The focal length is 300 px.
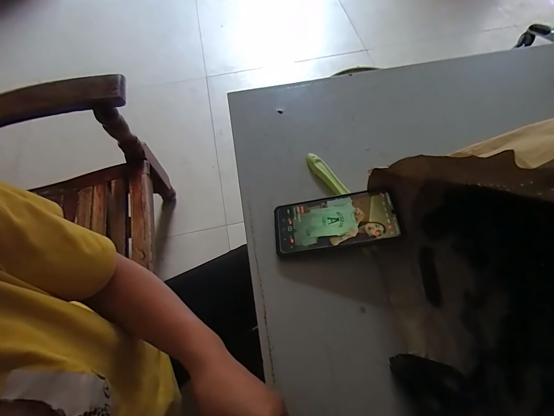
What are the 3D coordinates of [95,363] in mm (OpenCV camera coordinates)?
(-174, 149, 287)

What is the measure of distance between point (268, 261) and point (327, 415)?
0.627ft

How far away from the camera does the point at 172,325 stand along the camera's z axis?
301mm

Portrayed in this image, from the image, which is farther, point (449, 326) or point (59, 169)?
point (59, 169)

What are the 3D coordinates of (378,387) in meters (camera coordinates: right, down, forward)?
(0.116, 0.206, 0.345)

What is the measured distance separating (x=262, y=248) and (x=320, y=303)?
0.109m

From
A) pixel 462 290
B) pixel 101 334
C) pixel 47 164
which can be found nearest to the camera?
pixel 101 334

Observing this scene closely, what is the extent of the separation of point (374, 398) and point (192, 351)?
0.212 metres

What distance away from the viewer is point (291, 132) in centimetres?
54.5

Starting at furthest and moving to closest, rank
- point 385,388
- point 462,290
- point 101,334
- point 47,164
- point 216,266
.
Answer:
point 47,164
point 216,266
point 462,290
point 385,388
point 101,334

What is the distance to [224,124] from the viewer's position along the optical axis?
1.249 m

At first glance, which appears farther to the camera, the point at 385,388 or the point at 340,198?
the point at 340,198

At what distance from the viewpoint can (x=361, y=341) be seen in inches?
14.65

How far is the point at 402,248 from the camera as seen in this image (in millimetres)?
408

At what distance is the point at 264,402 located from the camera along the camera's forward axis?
0.268 meters

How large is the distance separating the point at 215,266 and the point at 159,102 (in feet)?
3.892

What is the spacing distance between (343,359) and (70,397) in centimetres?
27.7

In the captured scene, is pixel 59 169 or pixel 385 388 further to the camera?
pixel 59 169

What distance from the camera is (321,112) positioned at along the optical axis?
553 mm

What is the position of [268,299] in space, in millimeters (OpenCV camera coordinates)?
(-11, 122, 398)

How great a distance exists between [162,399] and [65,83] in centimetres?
68.6

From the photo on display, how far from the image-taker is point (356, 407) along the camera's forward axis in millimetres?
337

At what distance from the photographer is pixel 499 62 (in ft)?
1.824
